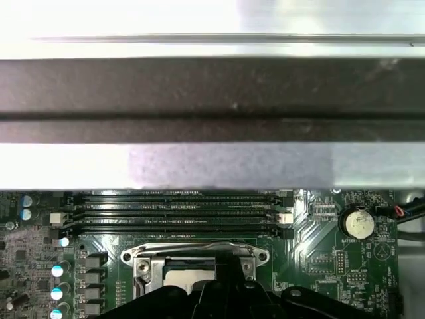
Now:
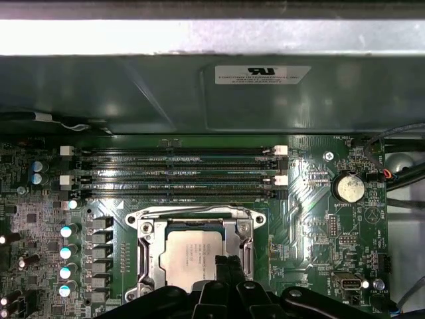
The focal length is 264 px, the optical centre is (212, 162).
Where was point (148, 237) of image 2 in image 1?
[145, 276]
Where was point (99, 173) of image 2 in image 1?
[92, 207]
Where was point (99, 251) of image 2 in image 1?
[92, 291]
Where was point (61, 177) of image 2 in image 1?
[52, 214]
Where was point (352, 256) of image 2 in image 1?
[361, 295]
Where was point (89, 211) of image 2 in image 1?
[82, 247]
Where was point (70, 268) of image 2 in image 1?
[61, 309]
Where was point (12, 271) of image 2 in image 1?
[1, 311]
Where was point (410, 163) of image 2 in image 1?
[422, 194]
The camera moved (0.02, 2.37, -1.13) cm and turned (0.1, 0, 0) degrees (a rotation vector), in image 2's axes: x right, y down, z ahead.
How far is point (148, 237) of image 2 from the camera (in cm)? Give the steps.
Same point in image 1: (145, 276)
Lens distortion: small
With the camera's turn undone = (145, 276) rotated by (-0.1, 0, 0) degrees = (145, 277)
Shift in y = 277 - 237 = 40 px
Pixels from centre = 277 - 162 = 115 px
Depth = (focal length * move down - pixels from centre * move ahead) / shift = (264 * 2.37 - 115 * (-1.13)) / 40 = (625.68 - (-129.95)) / 40 = 755.63 / 40 = 18.9 cm
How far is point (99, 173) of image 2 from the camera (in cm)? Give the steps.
Same point in image 1: (92, 207)
Lens distortion: small
With the camera's turn undone = (92, 207) rotated by (-0.1, 0, 0) degrees = (92, 207)
Shift in y = 207 - 173 = 34 px
Pixels from centre = 207 - 162 = 45 px
Depth = (focal length * move down - pixels from centre * move ahead) / shift = (264 * 2.37 - 45 * (-1.13)) / 34 = (625.68 - (-50.85)) / 34 = 676.53 / 34 = 19.9 cm
